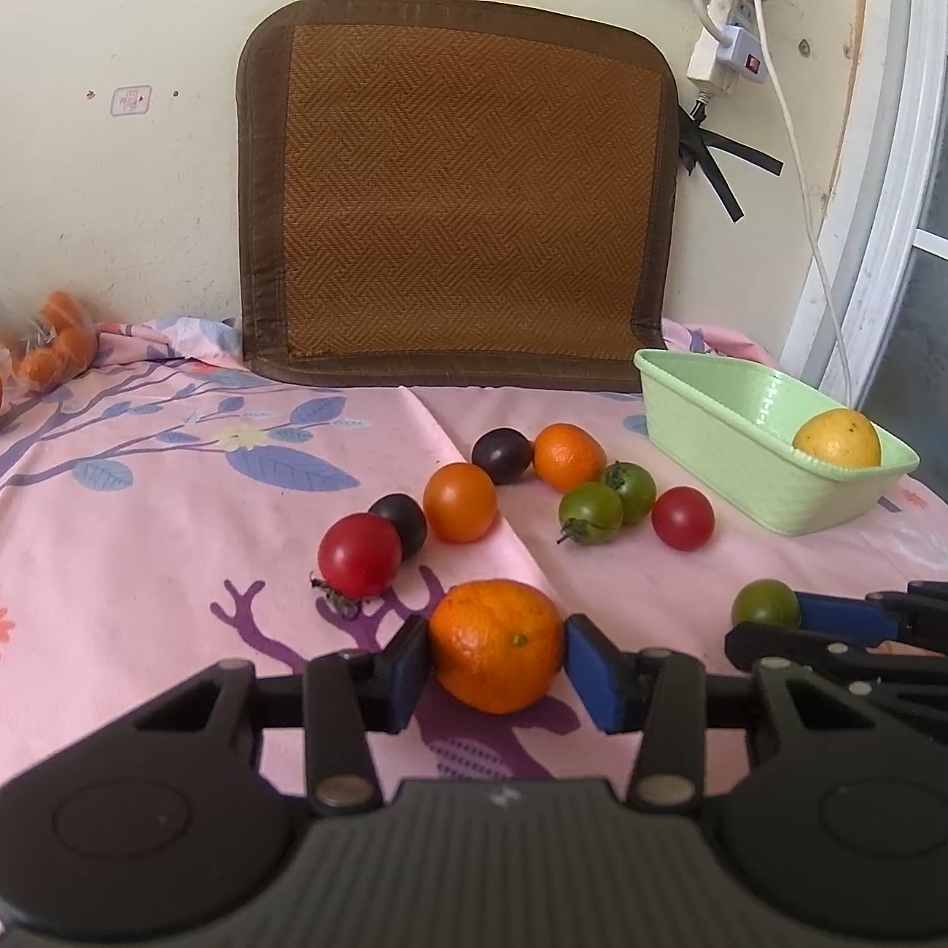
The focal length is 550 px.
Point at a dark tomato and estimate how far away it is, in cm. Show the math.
Position in the image: (399, 521)
Edges: (384, 496), (421, 548)
Size in the image = √((421 - 384)² + (548 - 496)²) = 64 px
Physical size ≈ 2.4 cm
Distance from the camera = focal length × physical size / size in the image = 550 × 2.4 / 64 = 20.6 cm
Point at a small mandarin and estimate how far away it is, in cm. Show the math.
Position in the image: (567, 456)
Edges: (549, 485), (586, 432)
Size in the image = √((586 - 549)² + (485 - 432)²) = 65 px
Physical size ≈ 3.2 cm
Distance from the camera = focal length × physical size / size in the image = 550 × 3.2 / 65 = 27.1 cm
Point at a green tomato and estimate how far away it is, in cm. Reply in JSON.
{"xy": [766, 601], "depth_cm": 18.8}
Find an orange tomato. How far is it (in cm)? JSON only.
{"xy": [459, 502], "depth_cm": 21.1}
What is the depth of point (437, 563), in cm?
20.9
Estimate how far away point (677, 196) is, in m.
0.47
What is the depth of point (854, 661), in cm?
13.7
